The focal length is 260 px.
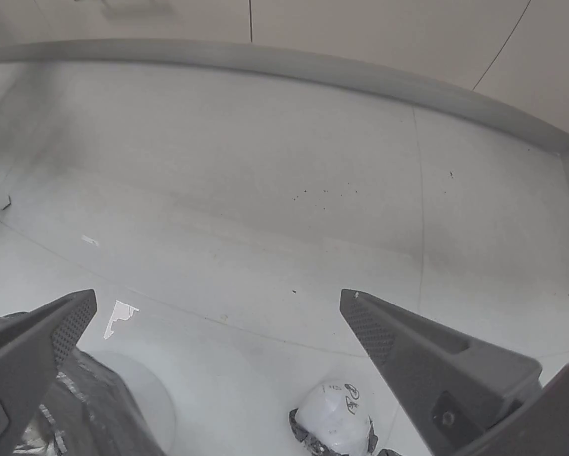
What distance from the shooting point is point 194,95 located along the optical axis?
1.436ft

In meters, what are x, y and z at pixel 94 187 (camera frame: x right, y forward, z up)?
(-0.323, 0.361, 0.058)

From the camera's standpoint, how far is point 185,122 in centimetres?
41.7

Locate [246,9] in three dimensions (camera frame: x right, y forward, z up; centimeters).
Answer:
(-3.8, 29.0, 31.3)

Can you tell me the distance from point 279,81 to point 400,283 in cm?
41.8

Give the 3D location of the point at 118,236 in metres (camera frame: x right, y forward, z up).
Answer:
(-0.251, 0.348, -0.024)

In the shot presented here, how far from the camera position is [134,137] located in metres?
0.397

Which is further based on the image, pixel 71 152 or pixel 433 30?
pixel 71 152

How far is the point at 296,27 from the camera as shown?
0.315 m

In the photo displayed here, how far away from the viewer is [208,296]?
13.62 inches

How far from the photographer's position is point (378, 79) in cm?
44.1

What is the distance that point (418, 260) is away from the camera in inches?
15.63

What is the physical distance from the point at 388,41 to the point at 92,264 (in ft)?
1.844

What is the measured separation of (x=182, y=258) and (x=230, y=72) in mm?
387

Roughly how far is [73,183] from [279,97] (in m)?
0.425

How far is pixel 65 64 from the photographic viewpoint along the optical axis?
0.434m

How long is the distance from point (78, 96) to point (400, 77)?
0.692 metres

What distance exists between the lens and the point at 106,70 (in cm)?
43.8

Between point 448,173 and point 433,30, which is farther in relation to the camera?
point 448,173

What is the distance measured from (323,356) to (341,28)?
449 mm
